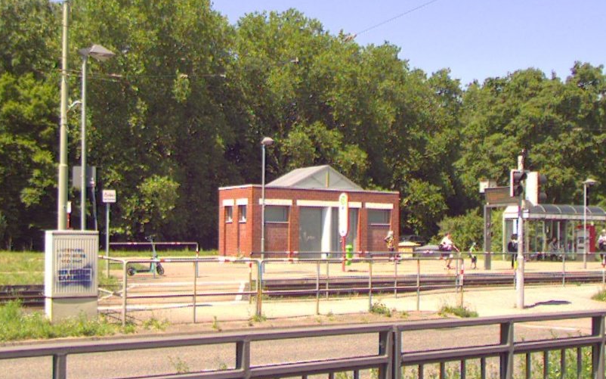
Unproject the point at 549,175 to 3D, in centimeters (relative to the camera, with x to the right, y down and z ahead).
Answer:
(1945, -100, 6102)

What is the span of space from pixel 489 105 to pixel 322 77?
17310 millimetres

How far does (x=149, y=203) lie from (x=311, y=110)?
22.6 metres

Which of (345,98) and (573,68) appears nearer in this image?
(573,68)

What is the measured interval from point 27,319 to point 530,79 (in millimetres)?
62009

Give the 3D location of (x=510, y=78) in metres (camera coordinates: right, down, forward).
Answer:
(18.34, -9.45, 68.67)

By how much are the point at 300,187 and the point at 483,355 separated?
2498 centimetres

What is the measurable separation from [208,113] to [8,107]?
1701cm

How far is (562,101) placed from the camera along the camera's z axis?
63.9 metres

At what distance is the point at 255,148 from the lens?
71.3m

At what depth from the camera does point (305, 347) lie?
32.9 ft

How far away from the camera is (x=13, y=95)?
169ft

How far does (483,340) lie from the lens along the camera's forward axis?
438 inches

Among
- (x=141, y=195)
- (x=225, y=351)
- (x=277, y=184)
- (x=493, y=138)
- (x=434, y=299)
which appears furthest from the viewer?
(x=493, y=138)

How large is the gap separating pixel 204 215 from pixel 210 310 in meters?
50.1

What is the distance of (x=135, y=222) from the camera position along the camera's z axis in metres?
57.1

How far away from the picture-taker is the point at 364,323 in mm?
13519

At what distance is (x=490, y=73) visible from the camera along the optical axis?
70018 mm

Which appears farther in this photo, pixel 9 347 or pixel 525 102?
pixel 525 102

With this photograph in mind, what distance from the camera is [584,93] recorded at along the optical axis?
2489 inches

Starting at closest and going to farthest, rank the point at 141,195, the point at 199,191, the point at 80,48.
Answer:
the point at 80,48 < the point at 141,195 < the point at 199,191

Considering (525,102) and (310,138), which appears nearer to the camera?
(525,102)

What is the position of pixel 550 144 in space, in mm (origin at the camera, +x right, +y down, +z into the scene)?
(20051, -3414, 62890)
